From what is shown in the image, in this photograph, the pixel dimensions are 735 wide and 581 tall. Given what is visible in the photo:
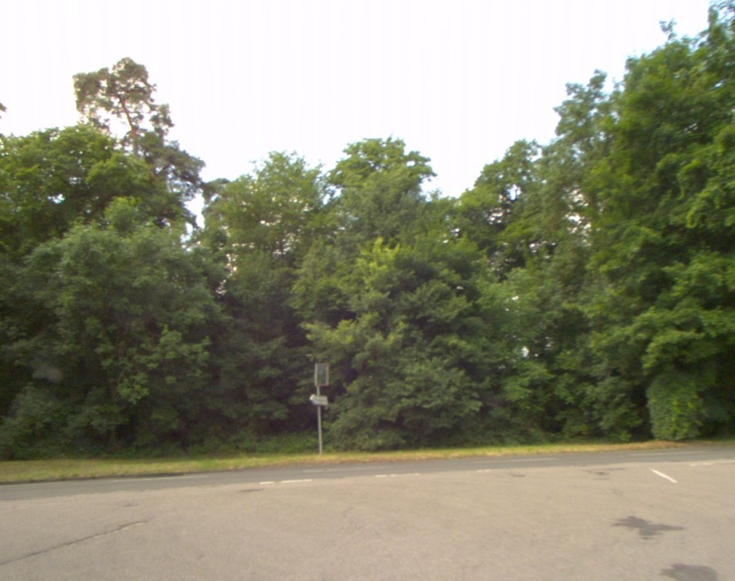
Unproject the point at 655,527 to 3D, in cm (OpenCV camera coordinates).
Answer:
(398, 324, 773)

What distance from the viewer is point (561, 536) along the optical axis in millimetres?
7307

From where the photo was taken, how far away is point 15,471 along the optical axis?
20.7 metres

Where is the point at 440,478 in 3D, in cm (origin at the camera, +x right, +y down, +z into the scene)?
(198, 503, 1527)

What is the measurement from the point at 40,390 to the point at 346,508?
25.0 metres

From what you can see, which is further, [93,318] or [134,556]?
[93,318]

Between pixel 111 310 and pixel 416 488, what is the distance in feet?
68.1

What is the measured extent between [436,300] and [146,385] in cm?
1407

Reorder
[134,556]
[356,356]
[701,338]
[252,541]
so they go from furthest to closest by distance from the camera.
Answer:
[356,356] → [701,338] → [252,541] → [134,556]

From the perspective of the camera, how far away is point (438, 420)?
2778 centimetres

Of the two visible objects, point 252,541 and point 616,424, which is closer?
point 252,541

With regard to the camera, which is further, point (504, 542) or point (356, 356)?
point (356, 356)

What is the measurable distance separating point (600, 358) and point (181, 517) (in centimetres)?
2554

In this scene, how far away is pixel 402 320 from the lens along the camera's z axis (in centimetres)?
2876

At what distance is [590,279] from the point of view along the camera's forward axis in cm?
3261

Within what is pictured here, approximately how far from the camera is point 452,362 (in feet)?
95.0

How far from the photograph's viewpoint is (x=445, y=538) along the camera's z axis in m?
7.43

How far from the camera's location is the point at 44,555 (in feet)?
24.4

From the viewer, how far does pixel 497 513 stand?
9223mm

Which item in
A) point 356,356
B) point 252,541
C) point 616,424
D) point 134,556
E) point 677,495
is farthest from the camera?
point 356,356

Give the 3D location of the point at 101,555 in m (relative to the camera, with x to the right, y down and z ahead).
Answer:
(-3.68, 3.58, 7.34)

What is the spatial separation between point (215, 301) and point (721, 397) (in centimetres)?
2594

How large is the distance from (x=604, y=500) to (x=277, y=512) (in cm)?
610
